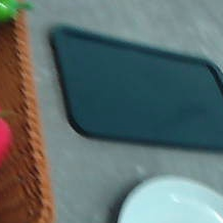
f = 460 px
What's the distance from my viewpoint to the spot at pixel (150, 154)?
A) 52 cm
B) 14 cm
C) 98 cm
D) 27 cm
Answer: A
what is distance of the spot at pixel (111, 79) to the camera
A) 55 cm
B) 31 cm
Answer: A
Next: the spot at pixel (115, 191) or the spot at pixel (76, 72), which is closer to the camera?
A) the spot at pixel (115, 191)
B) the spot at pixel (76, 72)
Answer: A
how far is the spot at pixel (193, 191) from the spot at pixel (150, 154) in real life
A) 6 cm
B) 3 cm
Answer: A
